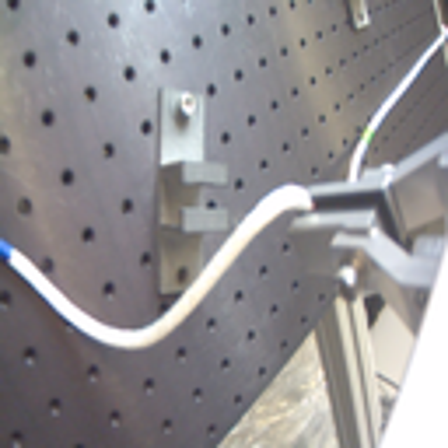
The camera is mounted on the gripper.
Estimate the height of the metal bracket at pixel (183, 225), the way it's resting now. 0.028 metres
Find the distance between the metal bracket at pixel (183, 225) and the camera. 0.175 metres
